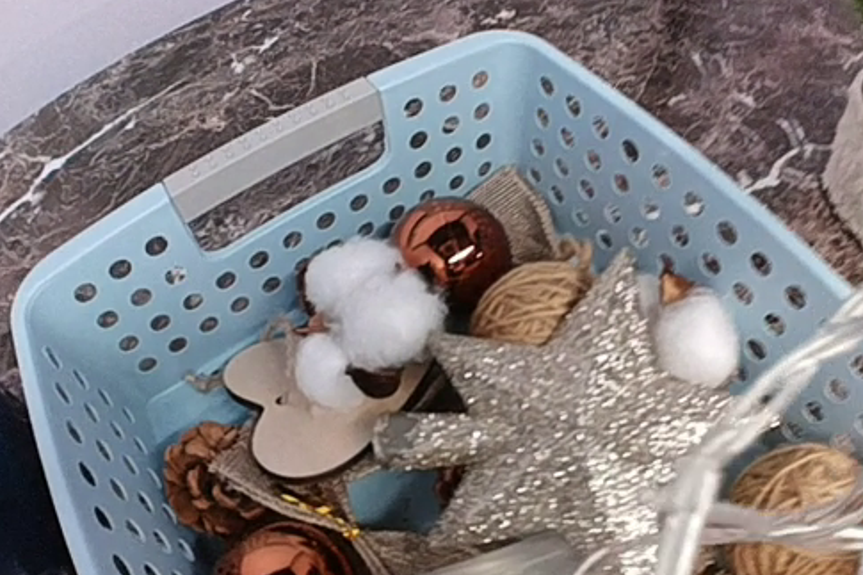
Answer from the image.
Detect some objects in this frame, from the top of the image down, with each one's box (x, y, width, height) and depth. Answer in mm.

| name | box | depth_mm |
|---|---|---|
| shiny copper bauble | [395, 199, 117, 113] | 213 |
| white cotton boll | [304, 239, 100, 78] | 189 |
| twine ball | [470, 242, 123, 103] | 184 |
| white cotton boll | [333, 269, 114, 101] | 180 |
| white cotton boll | [637, 272, 23, 52] | 208 |
| white cotton boll | [653, 288, 87, 100] | 184 |
| white cotton boll | [294, 333, 71, 78] | 186 |
| wooden ornament | [222, 338, 203, 141] | 184 |
| brown pine cone | [164, 422, 103, 116] | 177 |

